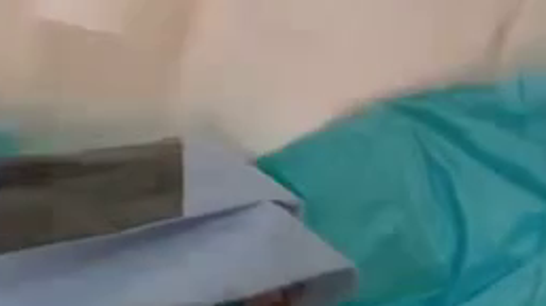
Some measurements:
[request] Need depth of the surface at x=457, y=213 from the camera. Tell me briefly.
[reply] From where the picture was taken, the surface at x=457, y=213 is about 22.4 cm away.
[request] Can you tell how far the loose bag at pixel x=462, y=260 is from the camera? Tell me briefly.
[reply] Along the camera's viewing axis, the loose bag at pixel x=462, y=260 is 22.8 cm out.
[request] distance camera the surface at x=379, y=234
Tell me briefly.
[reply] From where the picture was taken, the surface at x=379, y=234 is about 22.1 cm away.
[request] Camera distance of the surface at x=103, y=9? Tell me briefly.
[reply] Seen from the camera, the surface at x=103, y=9 lies at a depth of 18.8 cm.
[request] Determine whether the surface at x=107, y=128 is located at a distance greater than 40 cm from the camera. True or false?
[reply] False
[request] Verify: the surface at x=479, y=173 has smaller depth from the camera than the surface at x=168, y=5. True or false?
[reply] False
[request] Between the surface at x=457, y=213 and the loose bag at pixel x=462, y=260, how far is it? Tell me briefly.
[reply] Between the loose bag at pixel x=462, y=260 and the surface at x=457, y=213, the distance is 1.5 cm.
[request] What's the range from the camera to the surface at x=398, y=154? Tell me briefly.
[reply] The z-distance from the camera to the surface at x=398, y=154 is 21.5 cm.
